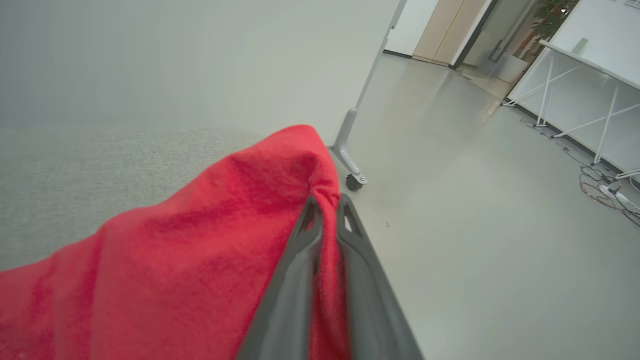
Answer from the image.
> What's the distance from my viewpoint to the spot at pixel [296, 66]?
Options: 62.9cm | 156.2cm | 246.1cm | 99.1cm
62.9cm
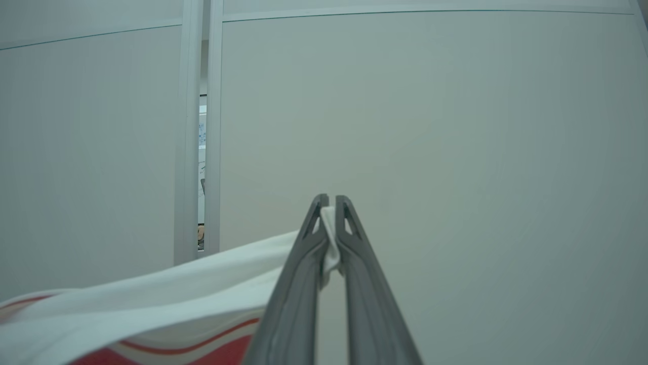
> What's the distance from my viewpoint to the pale wall panel @ [430, 126]?
Options: 46.5cm | 88.1cm | 167.0cm
46.5cm
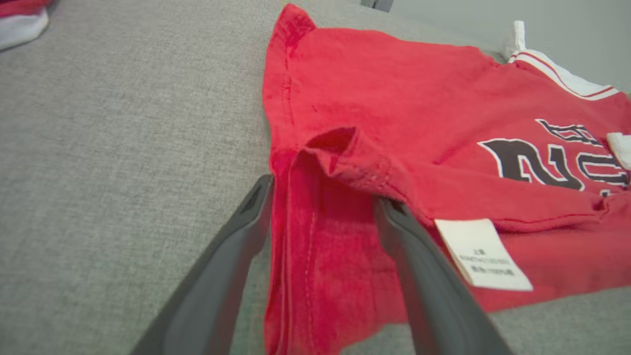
> What's the distance from my viewpoint to the spot at pixel [574, 312]?
Options: 8.0cm | 5.6cm | 11.6cm | 3.9cm
11.6cm
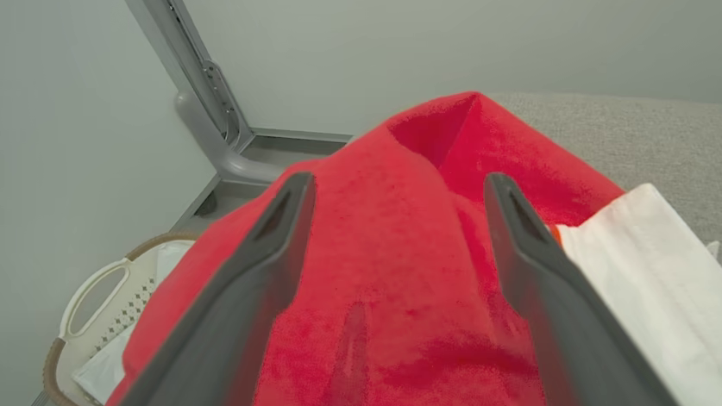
> What's the distance from my viewpoint to the pale perforated basket @ [128, 293]?
Options: 98.5cm | 60.1cm | 36.7cm
60.1cm
